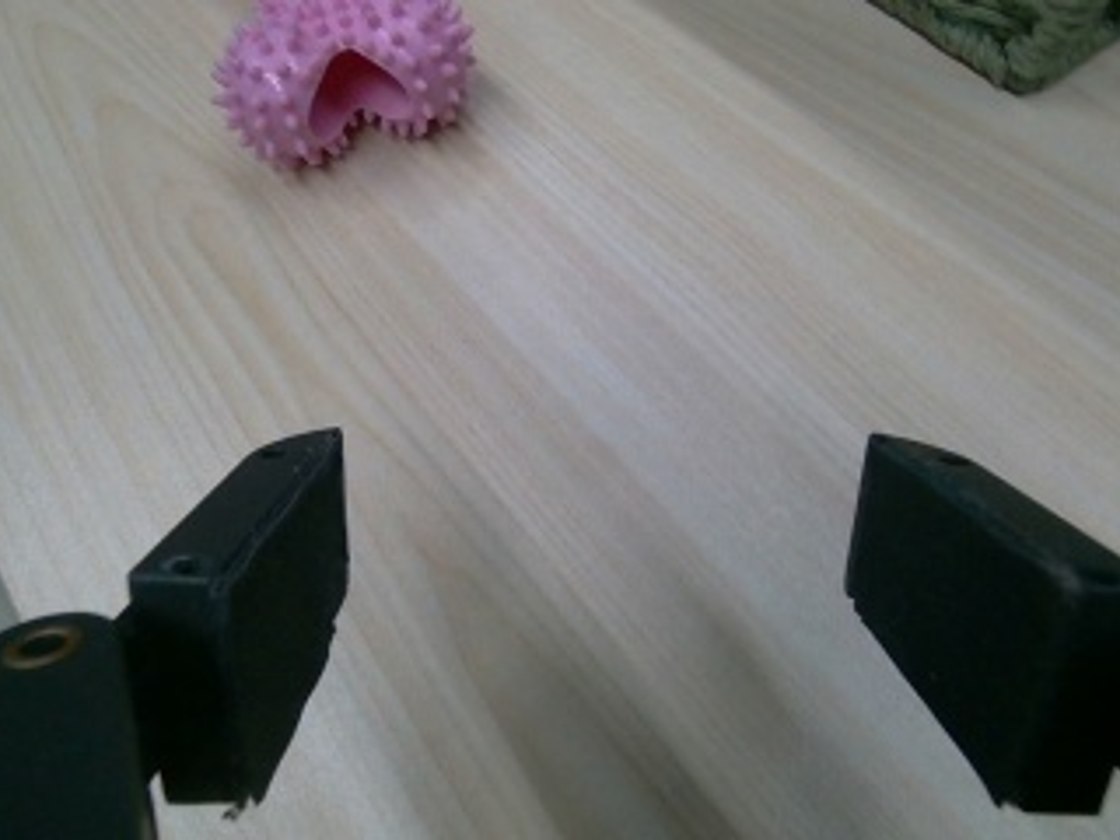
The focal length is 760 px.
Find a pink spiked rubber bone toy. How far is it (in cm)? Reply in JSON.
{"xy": [337, 61], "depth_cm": 17.1}
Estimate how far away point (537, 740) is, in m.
0.13
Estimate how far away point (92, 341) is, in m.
0.17
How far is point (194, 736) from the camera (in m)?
0.07
